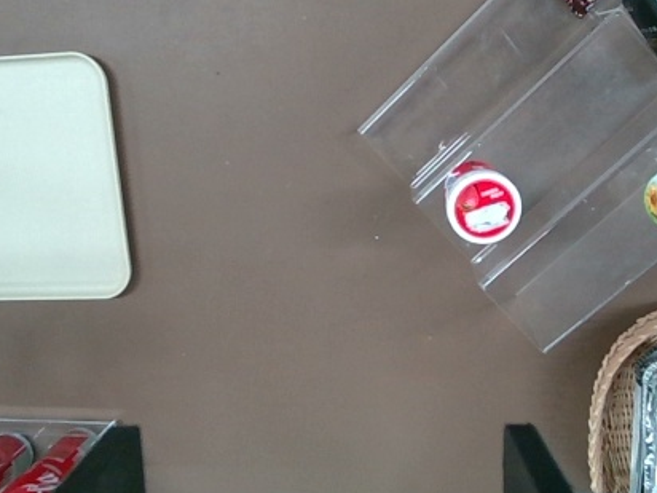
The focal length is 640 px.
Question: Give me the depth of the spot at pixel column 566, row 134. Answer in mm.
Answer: Around 569 millimeters.

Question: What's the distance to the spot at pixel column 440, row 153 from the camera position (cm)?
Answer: Somewhere near 58.5 centimeters.

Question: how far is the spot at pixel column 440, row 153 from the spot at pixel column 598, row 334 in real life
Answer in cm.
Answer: ~24.0 centimeters

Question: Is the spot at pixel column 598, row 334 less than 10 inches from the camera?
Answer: no

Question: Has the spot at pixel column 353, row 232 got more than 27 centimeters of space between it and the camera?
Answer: yes

